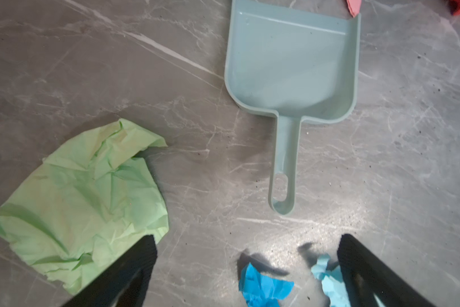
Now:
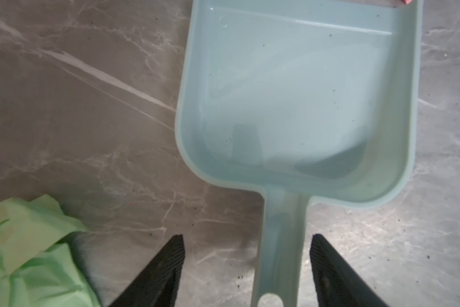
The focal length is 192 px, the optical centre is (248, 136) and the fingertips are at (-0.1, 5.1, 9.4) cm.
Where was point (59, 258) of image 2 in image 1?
[138, 167]
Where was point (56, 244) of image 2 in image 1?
[139, 155]
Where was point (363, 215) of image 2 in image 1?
[332, 141]
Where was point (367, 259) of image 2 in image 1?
[334, 168]
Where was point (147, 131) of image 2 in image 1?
[197, 87]
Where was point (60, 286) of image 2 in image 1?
[142, 182]
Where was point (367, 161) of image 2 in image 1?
[333, 108]
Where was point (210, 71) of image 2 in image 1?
[239, 51]
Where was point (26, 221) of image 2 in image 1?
[134, 129]
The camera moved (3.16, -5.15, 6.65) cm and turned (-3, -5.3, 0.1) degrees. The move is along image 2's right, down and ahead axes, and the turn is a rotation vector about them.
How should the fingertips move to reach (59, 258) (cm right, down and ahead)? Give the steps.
In image 1: (138, 167)
Lens distortion: small
Corrected for the turn = (138, 167) rotated by (3, 5.3, -0.1) degrees = (161, 156)
Parallax in x = 161 - 59 = 102 px
Pixels from centre = 161 - 248 = -87 px
Depth = (focal length * move right - pixels from centre * move ahead) / parallax = (192 * 3.16 - (-87) * 6.65) / 102 = (606.72 - (-578.55)) / 102 = 1185.27 / 102 = 11.6 cm
Right of the camera ~ -11.5 cm
Down from the camera ~ 6.9 cm
Offset = (right, down, depth) - fingertips = (-11.5, 6.9, 11.6) - (-0.1, 5.1, 9.4) = (-11.4, 1.8, 2.2) cm
Is that point where the fingertips would close? no
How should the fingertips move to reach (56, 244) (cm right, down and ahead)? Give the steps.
In image 1: (139, 155)
Lens distortion: small
Corrected for the turn = (139, 155) rotated by (3, 5.3, -0.1) degrees = (162, 144)
Parallax in x = 162 - 56 = 106 px
Pixels from centre = 162 - 248 = -86 px
Depth = (focal length * move right - pixels from centre * move ahead) / parallax = (192 * 3.16 - (-86) * 6.65) / 106 = (606.72 - (-571.9)) / 106 = 1178.62 / 106 = 11.1 cm
Right of the camera ~ -11.1 cm
Down from the camera ~ 5.8 cm
Offset = (right, down, depth) - fingertips = (-11.1, 5.8, 11.1) - (-0.1, 5.1, 9.4) = (-11.0, 0.7, 1.7) cm
Is that point where the fingertips would close? no
